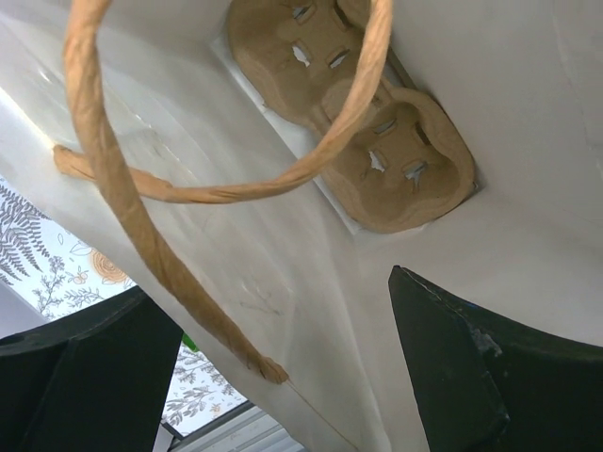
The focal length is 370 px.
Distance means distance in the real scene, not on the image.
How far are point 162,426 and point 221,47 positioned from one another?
0.454 m

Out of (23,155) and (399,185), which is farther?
(399,185)

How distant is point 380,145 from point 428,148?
0.123 ft

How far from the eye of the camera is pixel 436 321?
102mm

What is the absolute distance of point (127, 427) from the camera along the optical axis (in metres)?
0.094

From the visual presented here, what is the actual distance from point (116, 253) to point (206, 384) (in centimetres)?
41.3

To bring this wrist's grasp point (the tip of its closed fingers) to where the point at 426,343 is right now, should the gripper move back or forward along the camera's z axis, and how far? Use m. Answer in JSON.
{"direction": "back", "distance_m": 0.039}

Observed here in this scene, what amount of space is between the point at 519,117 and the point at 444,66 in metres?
0.056

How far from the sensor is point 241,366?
0.292 ft

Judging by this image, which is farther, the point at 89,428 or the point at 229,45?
the point at 229,45

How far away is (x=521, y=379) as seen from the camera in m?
0.064

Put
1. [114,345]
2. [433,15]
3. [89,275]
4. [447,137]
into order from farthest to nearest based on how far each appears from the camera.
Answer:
[89,275]
[447,137]
[433,15]
[114,345]

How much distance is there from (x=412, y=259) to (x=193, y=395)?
1.111ft

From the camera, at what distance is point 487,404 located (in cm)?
7.5

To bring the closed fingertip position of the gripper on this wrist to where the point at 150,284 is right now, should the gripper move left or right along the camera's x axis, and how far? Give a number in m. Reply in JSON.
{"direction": "left", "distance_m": 0.030}

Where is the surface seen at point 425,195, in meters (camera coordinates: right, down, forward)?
(0.101, -0.026, 0.283)

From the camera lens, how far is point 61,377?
0.067 m

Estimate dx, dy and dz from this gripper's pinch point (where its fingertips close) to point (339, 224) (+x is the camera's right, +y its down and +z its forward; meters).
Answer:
(0.040, -0.022, 0.165)

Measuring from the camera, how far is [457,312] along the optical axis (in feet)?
0.311

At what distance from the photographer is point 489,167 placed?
22.8cm

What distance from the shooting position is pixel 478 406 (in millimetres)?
79

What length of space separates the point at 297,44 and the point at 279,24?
0.069 ft

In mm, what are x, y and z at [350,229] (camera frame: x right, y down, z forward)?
(51, 0, 335)

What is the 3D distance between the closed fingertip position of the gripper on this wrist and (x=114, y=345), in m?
0.076

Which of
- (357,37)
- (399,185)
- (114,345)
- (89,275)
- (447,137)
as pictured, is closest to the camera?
(114,345)

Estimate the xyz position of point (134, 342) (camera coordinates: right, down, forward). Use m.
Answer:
(-0.042, 0.030, 0.097)
